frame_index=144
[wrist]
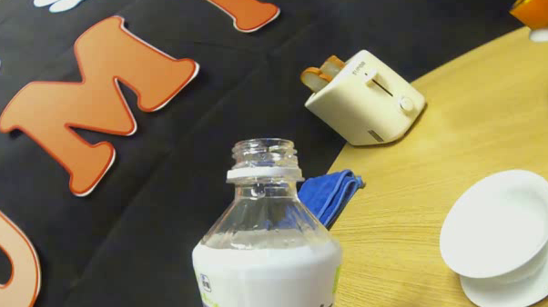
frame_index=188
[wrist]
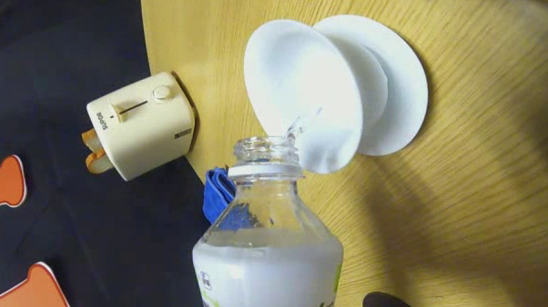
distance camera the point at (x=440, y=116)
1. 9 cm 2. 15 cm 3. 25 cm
2.

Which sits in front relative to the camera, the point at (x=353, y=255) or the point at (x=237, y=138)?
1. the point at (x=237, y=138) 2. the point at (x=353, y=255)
2.

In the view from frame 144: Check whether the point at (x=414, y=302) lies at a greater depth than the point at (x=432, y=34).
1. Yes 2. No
2.

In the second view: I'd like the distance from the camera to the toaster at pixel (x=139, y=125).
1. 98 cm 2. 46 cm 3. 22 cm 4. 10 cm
2.

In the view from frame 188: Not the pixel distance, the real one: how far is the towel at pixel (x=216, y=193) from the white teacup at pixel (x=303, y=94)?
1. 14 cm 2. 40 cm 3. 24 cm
2.

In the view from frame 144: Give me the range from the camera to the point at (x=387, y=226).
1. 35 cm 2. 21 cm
1.

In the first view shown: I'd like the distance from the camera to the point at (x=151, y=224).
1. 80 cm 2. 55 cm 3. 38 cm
2.

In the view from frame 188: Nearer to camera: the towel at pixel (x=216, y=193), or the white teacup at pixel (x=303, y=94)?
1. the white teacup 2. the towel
1.

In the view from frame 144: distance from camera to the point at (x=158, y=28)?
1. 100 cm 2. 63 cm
2.

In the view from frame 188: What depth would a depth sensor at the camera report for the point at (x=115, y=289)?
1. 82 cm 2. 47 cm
2.

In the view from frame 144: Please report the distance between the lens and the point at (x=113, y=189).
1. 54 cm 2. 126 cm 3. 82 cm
1.

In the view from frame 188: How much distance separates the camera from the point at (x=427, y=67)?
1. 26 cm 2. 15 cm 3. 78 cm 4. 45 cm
2.

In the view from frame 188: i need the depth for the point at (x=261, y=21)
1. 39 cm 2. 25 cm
2.

